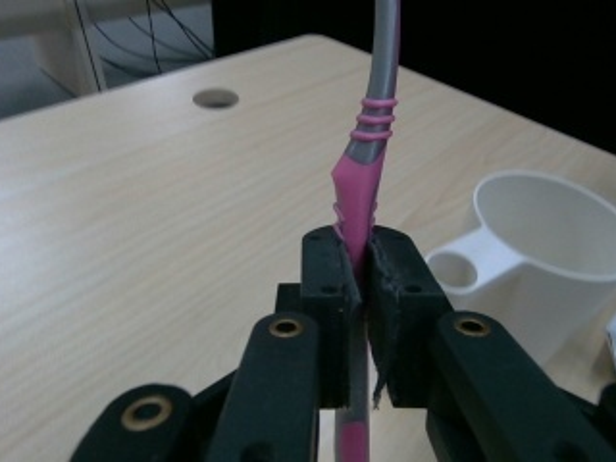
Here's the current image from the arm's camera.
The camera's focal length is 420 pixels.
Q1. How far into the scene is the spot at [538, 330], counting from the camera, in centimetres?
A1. Maybe 19.1 centimetres.

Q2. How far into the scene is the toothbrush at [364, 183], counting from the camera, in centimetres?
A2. Maybe 8.8 centimetres.

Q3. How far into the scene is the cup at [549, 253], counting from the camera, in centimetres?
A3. Maybe 23.9 centimetres.

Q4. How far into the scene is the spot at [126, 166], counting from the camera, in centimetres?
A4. Maybe 35.8 centimetres.

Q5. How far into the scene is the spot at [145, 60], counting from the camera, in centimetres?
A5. Maybe 206.9 centimetres.

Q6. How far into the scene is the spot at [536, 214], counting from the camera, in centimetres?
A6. Maybe 23.1 centimetres.

